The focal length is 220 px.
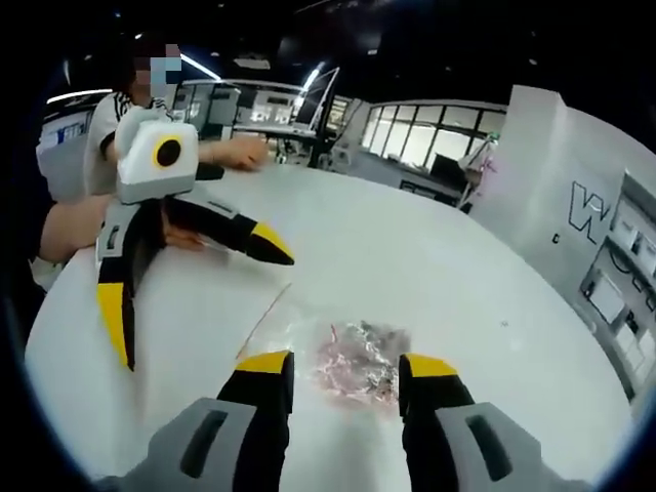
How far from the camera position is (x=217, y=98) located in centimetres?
348.8

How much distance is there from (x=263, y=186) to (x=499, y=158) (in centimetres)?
274.6

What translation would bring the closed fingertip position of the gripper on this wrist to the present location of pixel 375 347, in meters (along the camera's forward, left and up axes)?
(0.028, -0.017, -0.018)

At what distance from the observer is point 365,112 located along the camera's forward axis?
14.923 ft

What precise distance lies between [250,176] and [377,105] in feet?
18.080

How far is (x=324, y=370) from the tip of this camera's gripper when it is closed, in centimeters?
4.1

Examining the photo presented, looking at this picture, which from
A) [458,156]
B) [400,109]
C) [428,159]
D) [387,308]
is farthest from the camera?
[400,109]

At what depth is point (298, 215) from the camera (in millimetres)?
362

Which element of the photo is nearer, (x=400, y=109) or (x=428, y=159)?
(x=428, y=159)

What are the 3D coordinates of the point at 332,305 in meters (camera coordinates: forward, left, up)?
(0.205, 0.006, -0.050)

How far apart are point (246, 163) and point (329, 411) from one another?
58.2 cm

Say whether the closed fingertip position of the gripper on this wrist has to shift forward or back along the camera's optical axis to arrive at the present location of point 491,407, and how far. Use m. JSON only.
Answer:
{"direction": "back", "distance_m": 0.080}

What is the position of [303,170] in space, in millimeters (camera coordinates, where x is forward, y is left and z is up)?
(708, 123, 291)

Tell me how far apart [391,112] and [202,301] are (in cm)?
570.0

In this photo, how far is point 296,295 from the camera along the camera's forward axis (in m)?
0.203

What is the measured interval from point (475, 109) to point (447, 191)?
2051 millimetres

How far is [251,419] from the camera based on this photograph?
0.049 meters

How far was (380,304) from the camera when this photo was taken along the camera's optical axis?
22.4 cm

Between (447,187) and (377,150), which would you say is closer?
(447,187)

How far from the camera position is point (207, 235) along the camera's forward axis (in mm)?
181

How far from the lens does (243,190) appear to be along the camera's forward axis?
0.406 metres

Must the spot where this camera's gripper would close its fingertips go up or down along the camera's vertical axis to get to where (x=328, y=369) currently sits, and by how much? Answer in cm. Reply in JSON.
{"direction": "down", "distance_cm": 3.1}

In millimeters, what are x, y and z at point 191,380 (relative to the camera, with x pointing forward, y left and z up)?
(100, 99, -84)

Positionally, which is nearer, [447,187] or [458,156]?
[447,187]

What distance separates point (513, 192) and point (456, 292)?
8.098 feet

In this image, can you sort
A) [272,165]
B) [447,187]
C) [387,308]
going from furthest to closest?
1. [447,187]
2. [272,165]
3. [387,308]

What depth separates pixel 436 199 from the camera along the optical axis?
243.7cm
